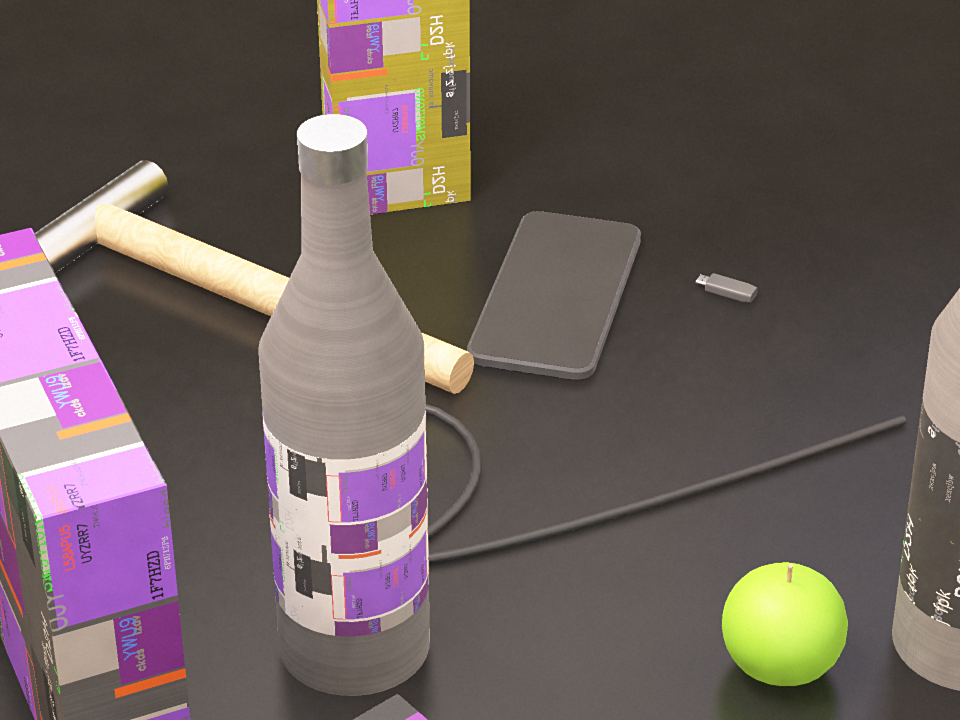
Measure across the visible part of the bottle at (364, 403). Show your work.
Actual span ≈ 7.4 cm
Opposite edges: (263, 410), (424, 399)
Apparent span = √((424 − 263)² + (410 − 399)²) = 161 px
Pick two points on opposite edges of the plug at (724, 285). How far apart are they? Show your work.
Actual span ≈ 3.7 cm
Opposite edges: (698, 278), (755, 295)
Apparent span = √((755 − 698)² + (295 − 278)²) = 59 px
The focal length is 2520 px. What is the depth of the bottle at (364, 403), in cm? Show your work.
Distance from the camera = focal length × actual span ÷ apparent span = 2520 × 7.4 ÷ 161 = 115.8 cm
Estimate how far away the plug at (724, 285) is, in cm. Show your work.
Distance from the camera = focal length × actual span ÷ apparent span = 2520 × 3.7 ÷ 59 = 158.0 cm
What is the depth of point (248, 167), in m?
1.619
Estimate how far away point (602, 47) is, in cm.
174.0
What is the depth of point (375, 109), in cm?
153.0
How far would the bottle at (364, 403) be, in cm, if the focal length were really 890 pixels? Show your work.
Distance from the camera = focal length × actual span ÷ apparent span = 890 × 7.4 ÷ 161 = 40.9 cm
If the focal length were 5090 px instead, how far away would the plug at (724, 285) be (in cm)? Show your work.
Distance from the camera = focal length × actual span ÷ apparent span = 5090 × 3.7 ÷ 59 = 319.2 cm
